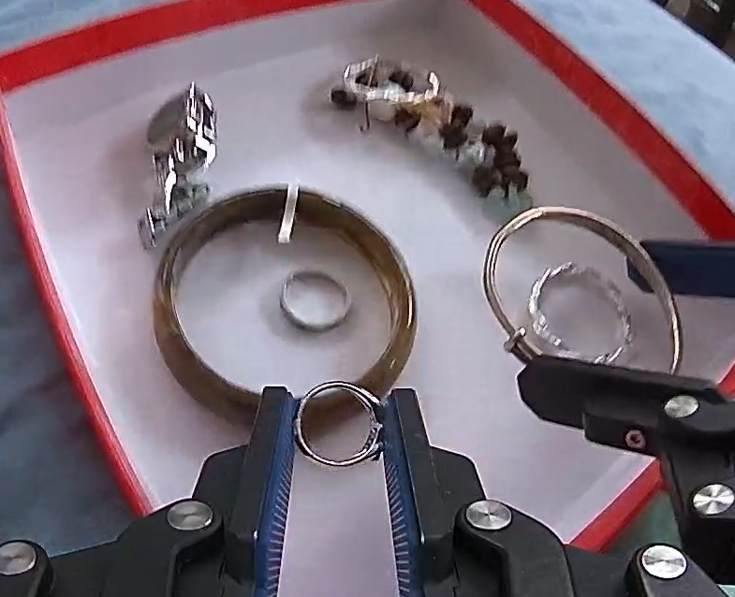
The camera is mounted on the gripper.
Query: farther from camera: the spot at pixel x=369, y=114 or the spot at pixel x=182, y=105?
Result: The spot at pixel x=369, y=114.
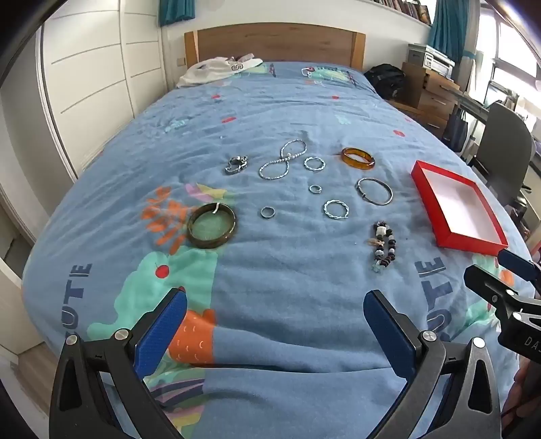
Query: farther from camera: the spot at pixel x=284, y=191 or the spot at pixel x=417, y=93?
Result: The spot at pixel x=417, y=93.
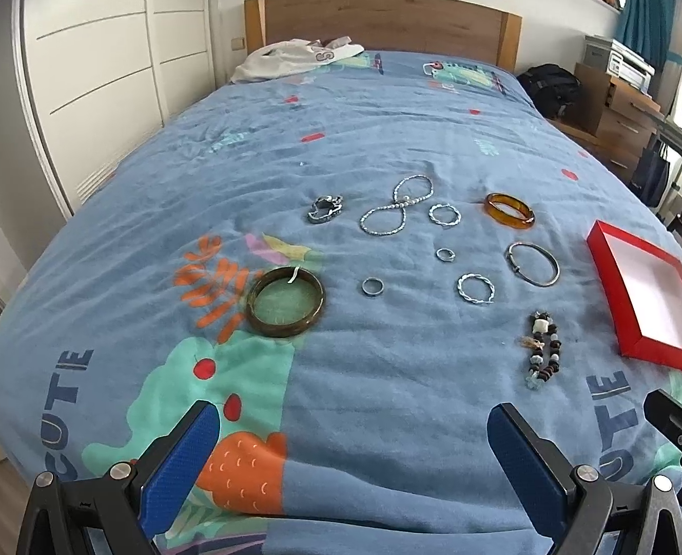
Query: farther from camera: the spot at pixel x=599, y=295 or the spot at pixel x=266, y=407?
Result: The spot at pixel x=599, y=295.
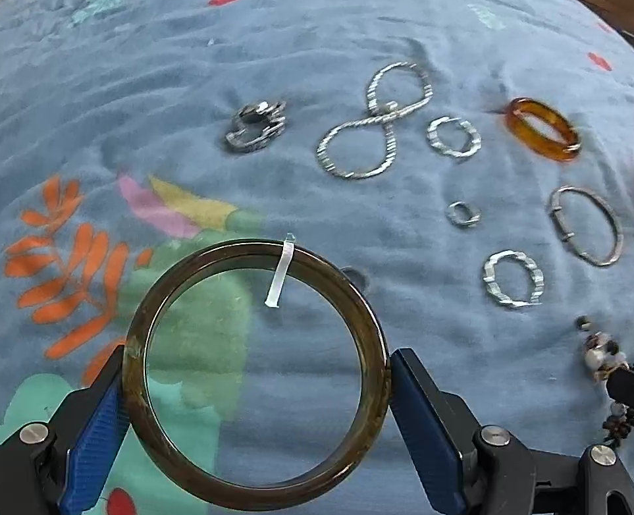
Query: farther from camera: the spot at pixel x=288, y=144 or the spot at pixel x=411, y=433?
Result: The spot at pixel x=288, y=144.
